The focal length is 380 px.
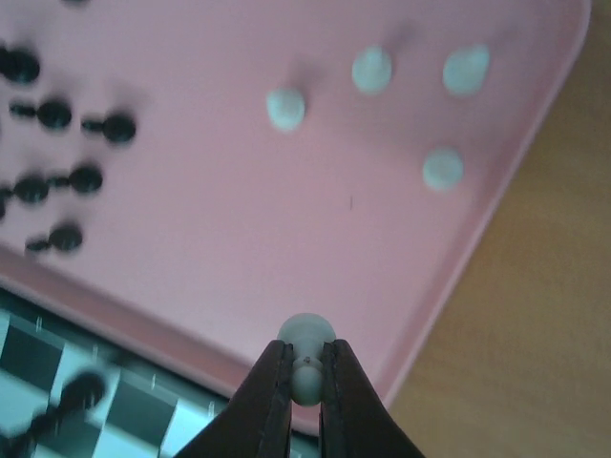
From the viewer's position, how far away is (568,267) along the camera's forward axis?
158 millimetres

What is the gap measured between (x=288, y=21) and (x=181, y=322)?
147 mm

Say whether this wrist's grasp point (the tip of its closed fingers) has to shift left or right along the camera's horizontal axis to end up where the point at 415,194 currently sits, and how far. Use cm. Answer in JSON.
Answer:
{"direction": "right", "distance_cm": 4.6}

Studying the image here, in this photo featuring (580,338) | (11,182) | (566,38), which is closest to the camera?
(566,38)

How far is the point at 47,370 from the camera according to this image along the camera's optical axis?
0.607 feet

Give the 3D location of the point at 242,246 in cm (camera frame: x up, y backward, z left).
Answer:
(-0.9, -17.6, 3.0)

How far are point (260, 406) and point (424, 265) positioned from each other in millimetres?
120

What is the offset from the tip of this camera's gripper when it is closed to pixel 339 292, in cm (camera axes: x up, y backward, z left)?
(0.4, -7.7, -1.4)

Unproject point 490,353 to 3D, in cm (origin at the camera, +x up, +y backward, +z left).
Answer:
(-5.7, -16.9, -8.4)

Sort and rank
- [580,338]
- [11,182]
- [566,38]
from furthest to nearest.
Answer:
[11,182] → [580,338] → [566,38]

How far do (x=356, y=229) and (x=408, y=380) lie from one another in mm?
77

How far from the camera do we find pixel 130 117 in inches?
6.78

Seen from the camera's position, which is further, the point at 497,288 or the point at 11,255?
the point at 11,255

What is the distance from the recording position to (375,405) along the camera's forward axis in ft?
0.203

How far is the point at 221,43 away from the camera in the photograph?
161 mm

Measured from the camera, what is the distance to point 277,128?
16.4cm

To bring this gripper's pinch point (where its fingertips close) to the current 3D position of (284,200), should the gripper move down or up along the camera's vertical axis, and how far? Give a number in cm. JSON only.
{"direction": "up", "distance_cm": 4.6}

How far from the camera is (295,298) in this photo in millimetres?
176

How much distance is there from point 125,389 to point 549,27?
242 millimetres

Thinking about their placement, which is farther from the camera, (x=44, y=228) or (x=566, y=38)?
(x=44, y=228)

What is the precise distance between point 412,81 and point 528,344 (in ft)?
0.414

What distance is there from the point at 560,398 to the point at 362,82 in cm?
16.6

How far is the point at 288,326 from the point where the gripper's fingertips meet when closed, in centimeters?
1.0

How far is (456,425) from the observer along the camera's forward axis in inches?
6.96

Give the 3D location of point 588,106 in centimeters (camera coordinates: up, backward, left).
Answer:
(4.8, -14.7, -11.2)

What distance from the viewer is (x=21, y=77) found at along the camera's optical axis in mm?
169

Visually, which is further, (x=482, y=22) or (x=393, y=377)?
(x=393, y=377)
